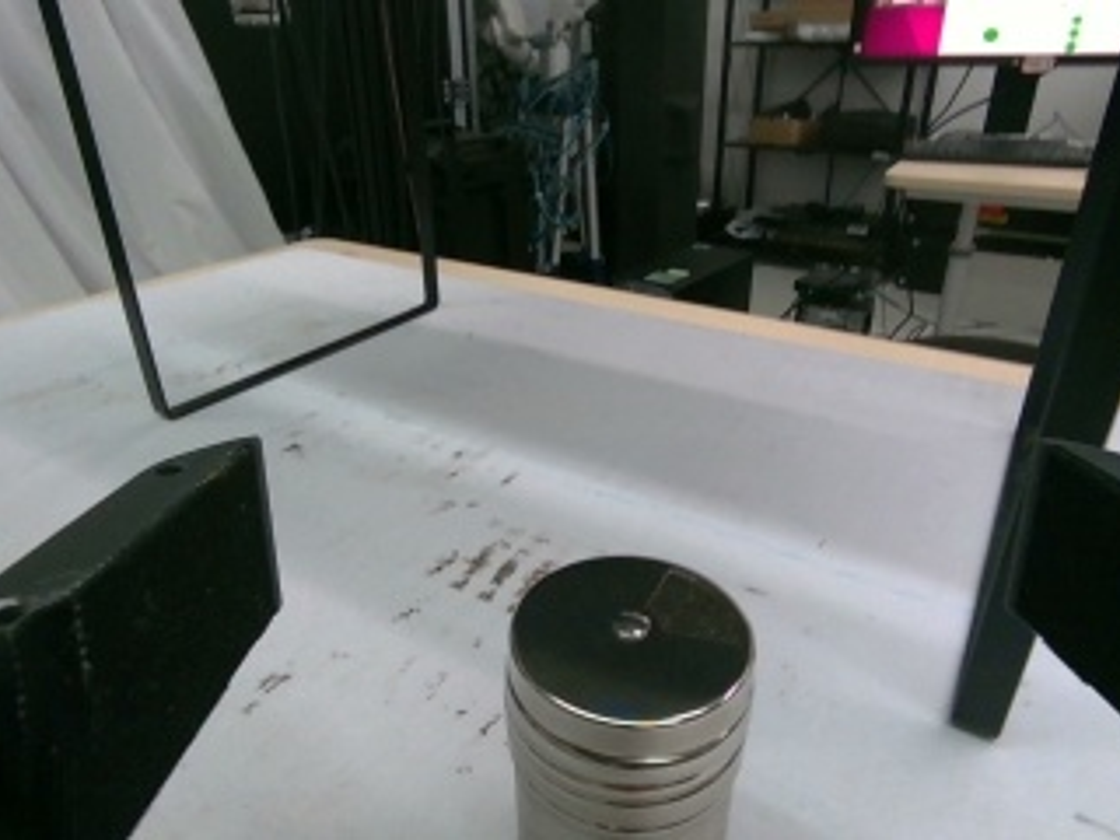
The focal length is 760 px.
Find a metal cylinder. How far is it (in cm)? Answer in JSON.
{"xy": [628, 635], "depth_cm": 12.2}
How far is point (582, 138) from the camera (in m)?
2.38
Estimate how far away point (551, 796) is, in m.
0.12
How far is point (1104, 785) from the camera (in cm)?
18.5
